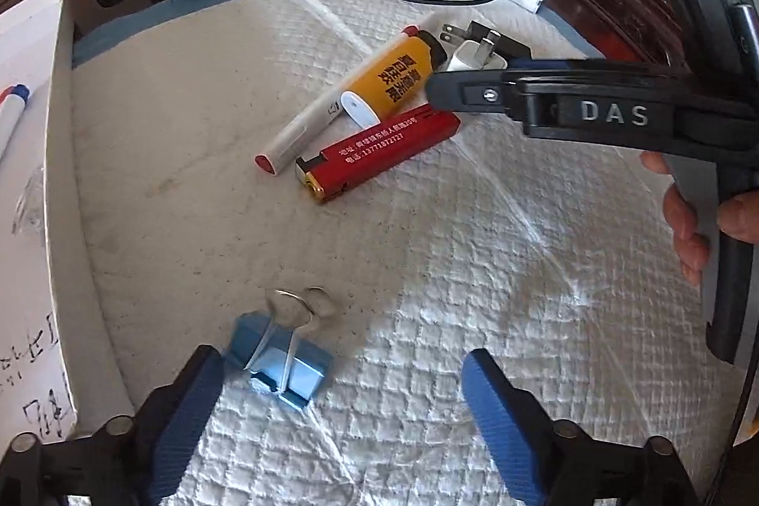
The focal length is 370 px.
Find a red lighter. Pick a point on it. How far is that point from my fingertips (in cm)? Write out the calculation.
Where the fingertips would meet: pixel (340, 358), depth ≈ 13.1 cm
Red lighter: pixel (376, 152), depth ≈ 14.4 cm
Ahead = object depth − fingertip depth = 14.4 − 13.1 = 1.3 cm
Right of the fingertips ≈ 1.4 cm
Down from the fingertips ≈ -7.9 cm
Distance = √(ahead² + right² + down²) = √(1.3² + 1.4² + (-7.9)²) = 8.1 cm
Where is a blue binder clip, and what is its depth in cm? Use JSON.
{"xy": [283, 359], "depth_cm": 11.0}
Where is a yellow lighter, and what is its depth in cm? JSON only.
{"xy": [400, 77], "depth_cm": 16.0}
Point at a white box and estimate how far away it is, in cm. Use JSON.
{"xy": [59, 206], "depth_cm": 10.1}
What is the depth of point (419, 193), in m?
0.152
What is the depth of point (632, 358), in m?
0.136
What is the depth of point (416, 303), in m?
0.135
